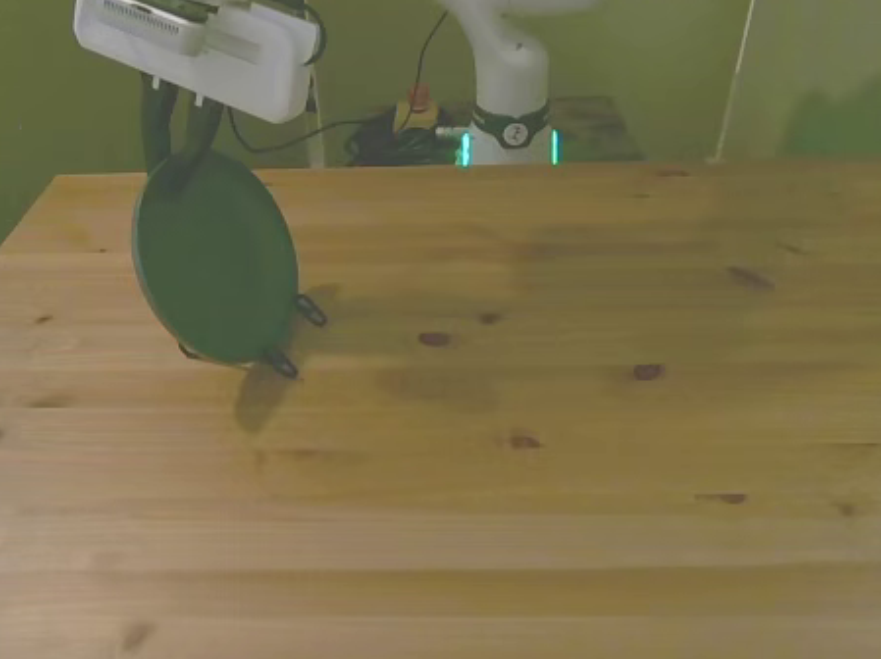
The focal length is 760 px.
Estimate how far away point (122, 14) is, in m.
0.594
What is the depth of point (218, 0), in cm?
56.5
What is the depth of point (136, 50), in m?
0.599
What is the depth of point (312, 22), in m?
0.559
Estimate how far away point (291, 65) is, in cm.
56.0
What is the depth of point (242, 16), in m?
0.560
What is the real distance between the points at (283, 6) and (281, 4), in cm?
0.4
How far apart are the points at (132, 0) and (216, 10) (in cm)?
7.7
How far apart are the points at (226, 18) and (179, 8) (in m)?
0.043
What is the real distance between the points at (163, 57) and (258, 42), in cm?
8.3
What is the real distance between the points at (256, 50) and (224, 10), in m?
0.036
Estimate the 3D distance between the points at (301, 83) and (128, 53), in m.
0.145
